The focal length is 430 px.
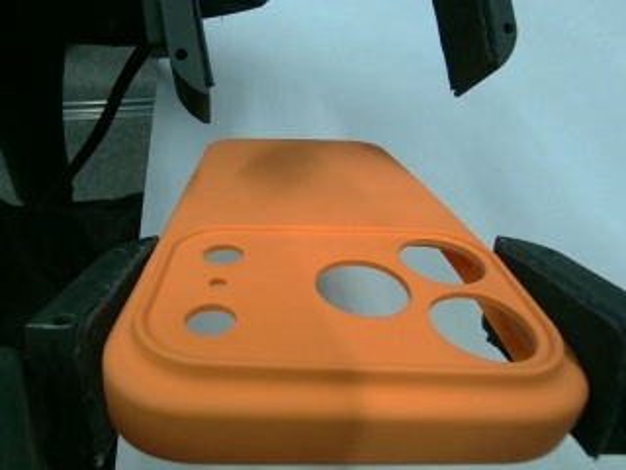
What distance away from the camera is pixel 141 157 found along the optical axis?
46.21 inches

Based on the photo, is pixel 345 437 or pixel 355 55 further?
pixel 355 55

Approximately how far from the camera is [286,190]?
0.11 meters

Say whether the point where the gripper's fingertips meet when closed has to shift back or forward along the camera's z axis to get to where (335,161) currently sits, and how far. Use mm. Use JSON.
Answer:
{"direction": "forward", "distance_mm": 44}

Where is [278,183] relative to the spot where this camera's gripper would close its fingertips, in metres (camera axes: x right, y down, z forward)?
(-0.012, -0.021, 0.008)

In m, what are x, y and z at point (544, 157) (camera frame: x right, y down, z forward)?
(0.156, -0.052, 0.295)

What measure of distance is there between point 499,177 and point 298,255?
0.775ft

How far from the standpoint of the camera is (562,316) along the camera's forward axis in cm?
7.5

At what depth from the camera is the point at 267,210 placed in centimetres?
9.5

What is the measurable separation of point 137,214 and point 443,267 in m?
0.25

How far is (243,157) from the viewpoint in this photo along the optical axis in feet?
0.52

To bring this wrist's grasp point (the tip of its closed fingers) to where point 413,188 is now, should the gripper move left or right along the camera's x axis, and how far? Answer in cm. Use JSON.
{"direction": "right", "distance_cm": 2.6}

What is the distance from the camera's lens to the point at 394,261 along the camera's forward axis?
3.20 inches

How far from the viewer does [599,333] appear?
0.07 m

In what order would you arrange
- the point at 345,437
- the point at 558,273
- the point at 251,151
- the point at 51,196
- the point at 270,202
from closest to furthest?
the point at 345,437, the point at 558,273, the point at 270,202, the point at 251,151, the point at 51,196

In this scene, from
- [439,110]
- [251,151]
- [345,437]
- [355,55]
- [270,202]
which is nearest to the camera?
[345,437]

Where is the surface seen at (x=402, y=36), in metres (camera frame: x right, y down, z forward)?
(0.080, -0.181, 0.391)

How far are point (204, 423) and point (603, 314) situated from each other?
0.06 meters

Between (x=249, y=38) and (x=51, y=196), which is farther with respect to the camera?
(x=51, y=196)

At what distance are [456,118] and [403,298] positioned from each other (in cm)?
16.7

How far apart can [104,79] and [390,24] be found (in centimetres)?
121.9

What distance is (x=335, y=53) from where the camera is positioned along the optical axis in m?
0.36

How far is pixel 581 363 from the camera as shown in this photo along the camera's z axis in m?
0.07

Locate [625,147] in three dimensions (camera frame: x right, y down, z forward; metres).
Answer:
(0.220, -0.062, 0.311)

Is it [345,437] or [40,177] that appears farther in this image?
[40,177]

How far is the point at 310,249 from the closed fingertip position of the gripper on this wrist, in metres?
0.03

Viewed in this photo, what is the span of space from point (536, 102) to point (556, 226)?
134 millimetres
